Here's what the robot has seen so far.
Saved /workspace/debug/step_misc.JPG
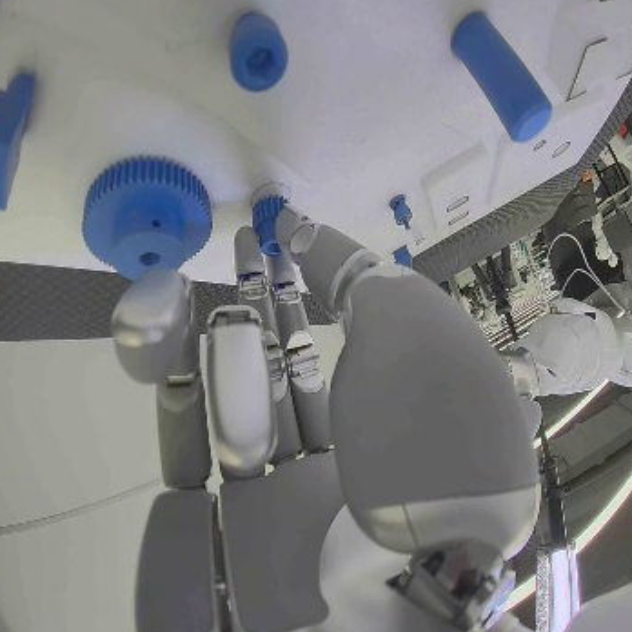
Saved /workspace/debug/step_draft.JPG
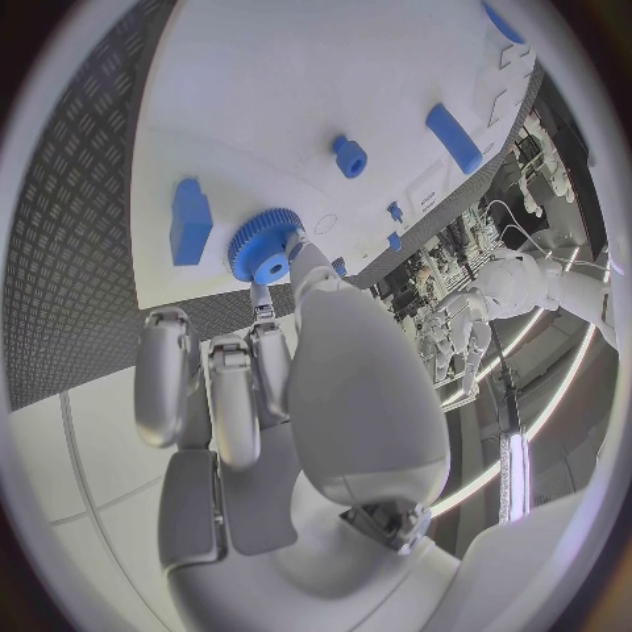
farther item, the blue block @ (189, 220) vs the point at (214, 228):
The point at (214, 228)
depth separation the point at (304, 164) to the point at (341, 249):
148 millimetres
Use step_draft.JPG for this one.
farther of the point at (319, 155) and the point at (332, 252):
The point at (332, 252)
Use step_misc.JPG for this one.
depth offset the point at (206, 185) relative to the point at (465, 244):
-269 millimetres
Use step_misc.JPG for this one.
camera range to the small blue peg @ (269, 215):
122 millimetres
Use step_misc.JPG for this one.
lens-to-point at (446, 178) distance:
155 millimetres
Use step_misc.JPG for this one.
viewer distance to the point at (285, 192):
130 millimetres
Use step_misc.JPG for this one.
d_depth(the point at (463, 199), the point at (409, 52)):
130 millimetres
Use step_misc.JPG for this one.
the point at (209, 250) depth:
154 millimetres
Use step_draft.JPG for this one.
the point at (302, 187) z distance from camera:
104 millimetres
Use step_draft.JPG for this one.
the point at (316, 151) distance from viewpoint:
78 millimetres
